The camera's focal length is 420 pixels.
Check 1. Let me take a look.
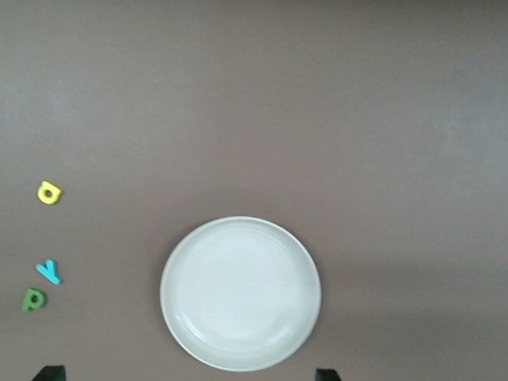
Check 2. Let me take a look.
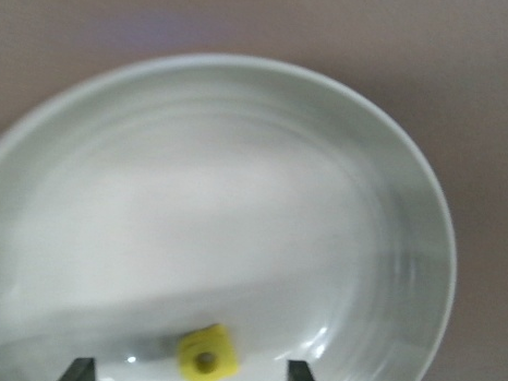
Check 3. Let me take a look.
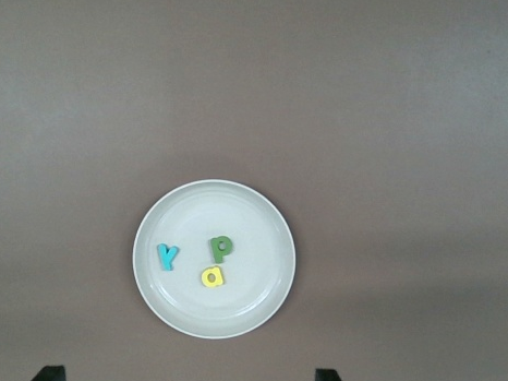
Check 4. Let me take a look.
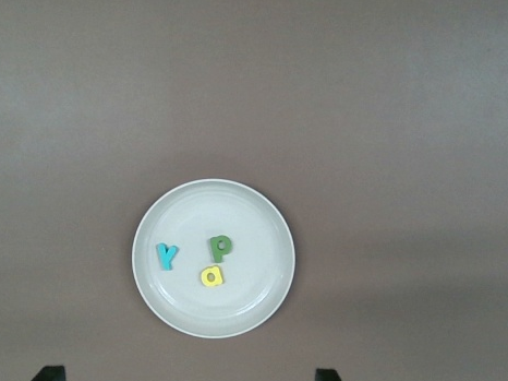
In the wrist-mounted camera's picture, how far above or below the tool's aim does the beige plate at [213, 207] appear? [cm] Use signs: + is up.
+4.0
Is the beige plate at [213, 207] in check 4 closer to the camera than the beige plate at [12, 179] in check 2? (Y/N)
N
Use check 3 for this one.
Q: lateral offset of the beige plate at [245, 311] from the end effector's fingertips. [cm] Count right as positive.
+4.5
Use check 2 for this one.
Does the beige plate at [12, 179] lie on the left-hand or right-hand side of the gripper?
left
